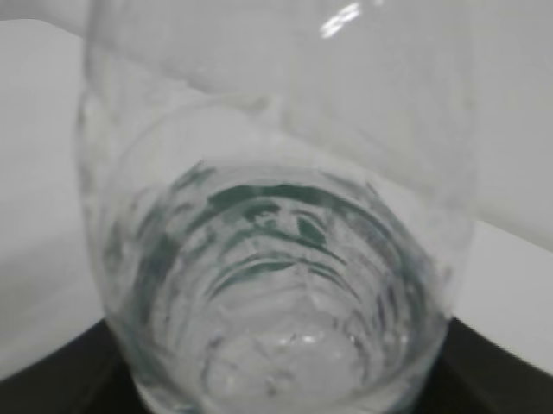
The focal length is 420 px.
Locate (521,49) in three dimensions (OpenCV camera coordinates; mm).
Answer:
(194, -114, 341)

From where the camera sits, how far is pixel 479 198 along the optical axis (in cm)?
41.0

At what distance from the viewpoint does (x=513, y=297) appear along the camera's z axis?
323 millimetres

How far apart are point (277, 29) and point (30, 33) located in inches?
20.43

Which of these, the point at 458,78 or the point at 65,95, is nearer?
the point at 458,78

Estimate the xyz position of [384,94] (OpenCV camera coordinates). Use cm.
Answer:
(9.6, -8.8, 38.5)

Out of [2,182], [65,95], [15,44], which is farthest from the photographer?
[15,44]

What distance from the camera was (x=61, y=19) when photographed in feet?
2.501

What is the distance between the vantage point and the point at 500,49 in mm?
350

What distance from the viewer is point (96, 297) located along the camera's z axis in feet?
0.873

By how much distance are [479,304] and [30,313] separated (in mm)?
299

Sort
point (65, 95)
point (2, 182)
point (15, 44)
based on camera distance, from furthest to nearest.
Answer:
point (15, 44) > point (65, 95) > point (2, 182)

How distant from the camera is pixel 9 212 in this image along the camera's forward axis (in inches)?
12.53

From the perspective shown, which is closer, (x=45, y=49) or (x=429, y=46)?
(x=429, y=46)

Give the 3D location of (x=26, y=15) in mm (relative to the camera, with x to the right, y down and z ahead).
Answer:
(-489, -343, 827)

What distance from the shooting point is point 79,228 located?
31.6 centimetres

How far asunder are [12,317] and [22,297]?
0.016 m

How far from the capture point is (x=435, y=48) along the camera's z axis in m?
0.374

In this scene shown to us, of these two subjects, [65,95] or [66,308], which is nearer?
[66,308]

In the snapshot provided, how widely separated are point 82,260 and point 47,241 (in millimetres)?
32

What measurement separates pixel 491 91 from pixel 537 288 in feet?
0.546

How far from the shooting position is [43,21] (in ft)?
2.522

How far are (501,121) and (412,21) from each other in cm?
11.7
